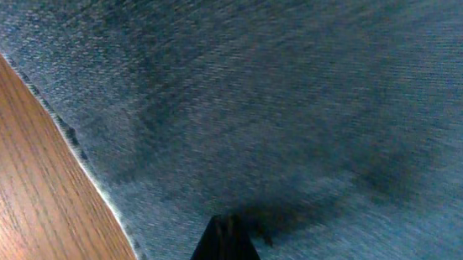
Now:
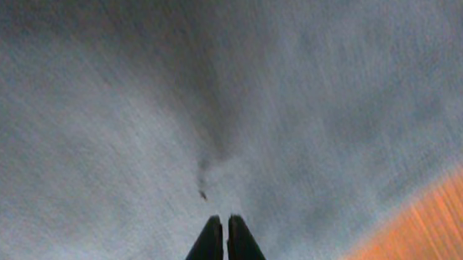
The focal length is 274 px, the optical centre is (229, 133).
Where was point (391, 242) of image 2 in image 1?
out of view
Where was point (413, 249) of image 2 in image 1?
out of view
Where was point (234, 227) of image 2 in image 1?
on the gripper
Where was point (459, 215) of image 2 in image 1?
out of view
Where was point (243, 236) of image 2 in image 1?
on the gripper
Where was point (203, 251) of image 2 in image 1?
on the gripper
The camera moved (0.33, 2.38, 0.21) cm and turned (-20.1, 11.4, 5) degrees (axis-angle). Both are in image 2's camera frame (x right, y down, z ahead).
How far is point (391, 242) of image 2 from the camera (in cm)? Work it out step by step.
Match in image 1: out of view, so can't triangulate
Depth by eye: about 21.1 cm
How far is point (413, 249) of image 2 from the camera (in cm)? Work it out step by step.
Match in image 1: out of view, so can't triangulate
Depth by eye: about 21.6 cm
